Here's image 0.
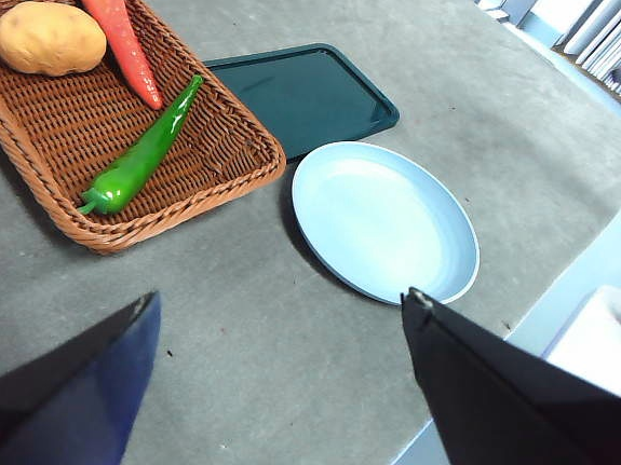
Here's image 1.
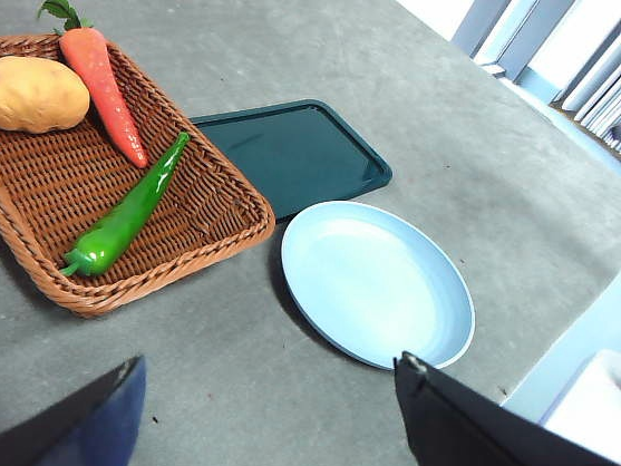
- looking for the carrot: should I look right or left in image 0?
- left
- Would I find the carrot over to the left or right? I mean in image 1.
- left
